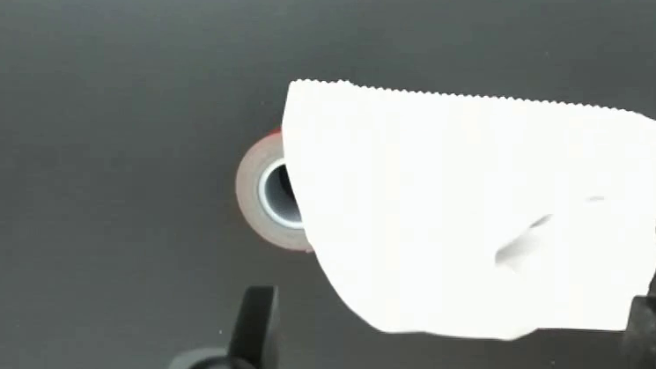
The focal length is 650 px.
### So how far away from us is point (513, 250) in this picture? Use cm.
28.0

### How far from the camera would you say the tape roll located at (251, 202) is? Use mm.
279

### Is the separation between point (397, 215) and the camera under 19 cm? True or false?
false

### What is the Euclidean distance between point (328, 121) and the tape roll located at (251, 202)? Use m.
0.048

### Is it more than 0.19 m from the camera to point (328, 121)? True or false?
true

